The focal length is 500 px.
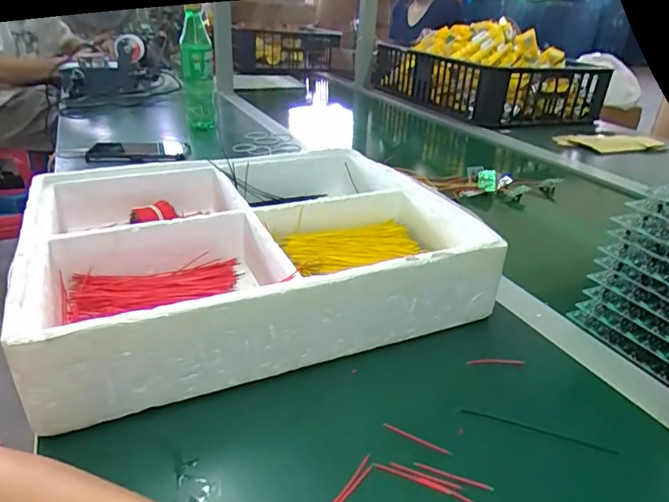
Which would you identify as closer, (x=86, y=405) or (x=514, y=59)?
(x=86, y=405)

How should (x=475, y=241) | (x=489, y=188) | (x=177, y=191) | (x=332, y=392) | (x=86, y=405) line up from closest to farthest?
(x=86, y=405) < (x=332, y=392) < (x=475, y=241) < (x=177, y=191) < (x=489, y=188)

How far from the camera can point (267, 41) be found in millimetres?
1556

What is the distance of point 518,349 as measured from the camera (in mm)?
424

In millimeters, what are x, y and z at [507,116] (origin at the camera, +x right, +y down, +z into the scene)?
(401, -312, 1162)

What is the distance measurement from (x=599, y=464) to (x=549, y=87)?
1051 mm

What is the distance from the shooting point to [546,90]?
3.861ft

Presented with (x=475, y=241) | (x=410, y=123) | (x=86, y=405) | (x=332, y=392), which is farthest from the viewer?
(x=410, y=123)

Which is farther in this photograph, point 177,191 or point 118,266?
point 177,191

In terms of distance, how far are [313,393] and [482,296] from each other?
17.2 cm

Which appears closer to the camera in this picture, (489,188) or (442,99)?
(489,188)

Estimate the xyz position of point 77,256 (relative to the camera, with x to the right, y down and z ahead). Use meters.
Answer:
(-0.224, 0.005, 0.437)

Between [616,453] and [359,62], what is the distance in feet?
4.67

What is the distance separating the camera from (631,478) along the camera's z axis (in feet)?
1.02

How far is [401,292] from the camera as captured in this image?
0.40 m

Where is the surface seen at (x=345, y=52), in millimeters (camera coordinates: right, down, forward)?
(41, -716, 1810)

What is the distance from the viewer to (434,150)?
4.314ft

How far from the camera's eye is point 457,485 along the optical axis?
300 millimetres

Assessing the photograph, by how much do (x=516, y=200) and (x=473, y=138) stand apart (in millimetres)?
459

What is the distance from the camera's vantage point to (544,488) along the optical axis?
301mm

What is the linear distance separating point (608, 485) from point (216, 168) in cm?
49.0

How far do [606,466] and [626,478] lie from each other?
12 millimetres

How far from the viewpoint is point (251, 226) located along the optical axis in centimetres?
46.5
